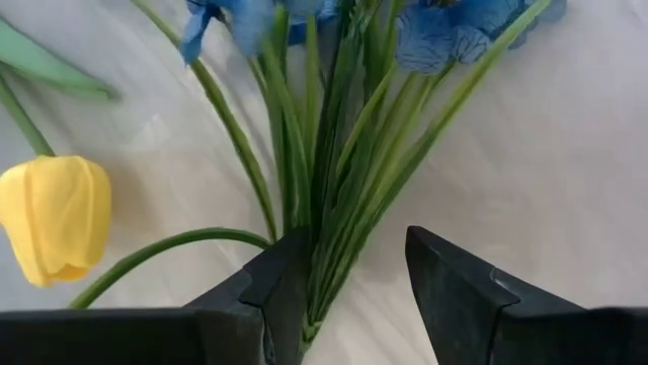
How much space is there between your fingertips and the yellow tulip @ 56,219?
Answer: It measures 97mm.
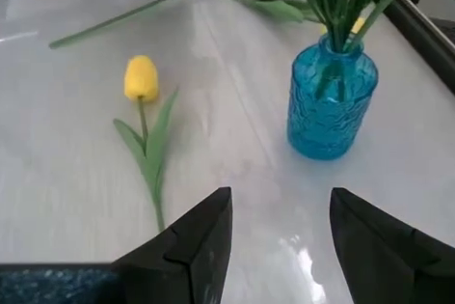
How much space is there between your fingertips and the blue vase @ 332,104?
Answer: It measures 135mm.
